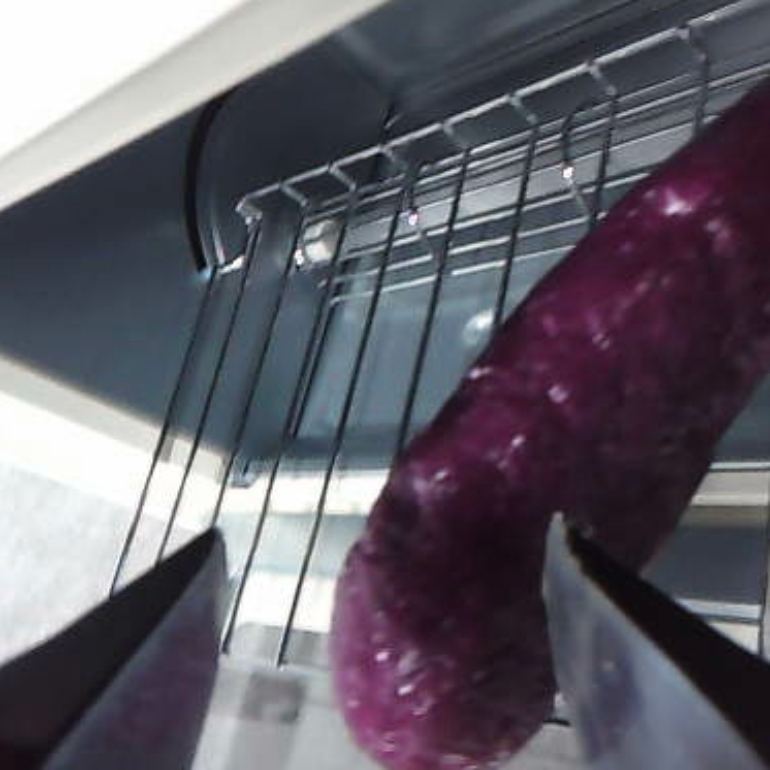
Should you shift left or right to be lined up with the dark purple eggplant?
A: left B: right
B
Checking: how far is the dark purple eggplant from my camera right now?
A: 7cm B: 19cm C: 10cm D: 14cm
D
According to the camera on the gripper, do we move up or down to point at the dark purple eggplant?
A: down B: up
B
